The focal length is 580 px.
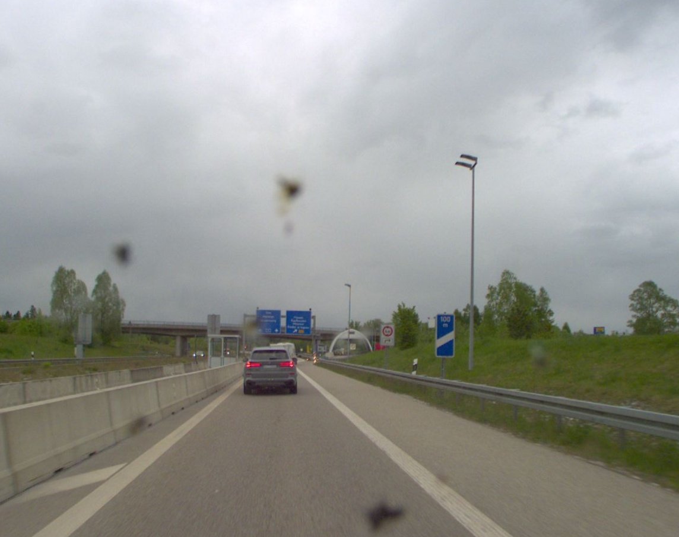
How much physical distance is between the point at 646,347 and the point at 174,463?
714 inches

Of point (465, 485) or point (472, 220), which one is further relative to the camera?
point (472, 220)

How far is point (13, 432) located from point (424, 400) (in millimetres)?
13791

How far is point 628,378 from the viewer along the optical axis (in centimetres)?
1728

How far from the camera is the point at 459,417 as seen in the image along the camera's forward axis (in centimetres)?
1318

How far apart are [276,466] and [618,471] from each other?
4.37 metres

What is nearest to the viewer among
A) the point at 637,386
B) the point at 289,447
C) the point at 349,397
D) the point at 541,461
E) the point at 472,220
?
the point at 541,461

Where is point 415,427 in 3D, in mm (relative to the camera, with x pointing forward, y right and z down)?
(11342, 1443, 3137)

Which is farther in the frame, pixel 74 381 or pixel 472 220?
pixel 472 220

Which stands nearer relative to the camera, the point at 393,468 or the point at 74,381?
the point at 393,468

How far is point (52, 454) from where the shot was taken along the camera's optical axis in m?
6.68

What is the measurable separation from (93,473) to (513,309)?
56809 millimetres

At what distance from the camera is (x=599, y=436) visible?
984 cm

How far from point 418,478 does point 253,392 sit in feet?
47.9

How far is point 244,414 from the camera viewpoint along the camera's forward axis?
13.7m

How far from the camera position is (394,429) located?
11030 mm

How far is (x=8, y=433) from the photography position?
18.9 feet

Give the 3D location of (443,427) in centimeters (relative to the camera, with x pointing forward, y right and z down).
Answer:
(1146, 200, 314)

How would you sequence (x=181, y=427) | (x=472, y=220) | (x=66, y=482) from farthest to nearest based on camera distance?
(x=472, y=220), (x=181, y=427), (x=66, y=482)

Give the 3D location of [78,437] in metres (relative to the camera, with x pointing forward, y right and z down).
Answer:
(7.66, -3.77, 2.37)

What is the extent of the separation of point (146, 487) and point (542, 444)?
21.7 ft

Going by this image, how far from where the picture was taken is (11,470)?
5.63 m

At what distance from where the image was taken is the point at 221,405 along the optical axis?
52.1ft
